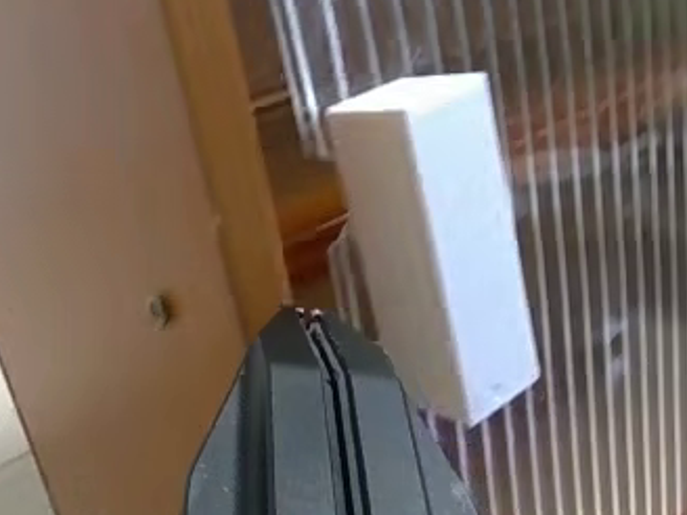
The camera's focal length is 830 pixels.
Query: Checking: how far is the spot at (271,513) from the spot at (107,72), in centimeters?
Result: 6.9 centimeters
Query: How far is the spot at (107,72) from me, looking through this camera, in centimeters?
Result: 11.2 centimeters
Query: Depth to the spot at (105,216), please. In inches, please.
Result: 5.1 inches
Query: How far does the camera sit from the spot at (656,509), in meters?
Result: 0.211 meters
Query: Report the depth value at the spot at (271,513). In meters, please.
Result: 0.068 meters
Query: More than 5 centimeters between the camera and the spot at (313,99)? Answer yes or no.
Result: yes
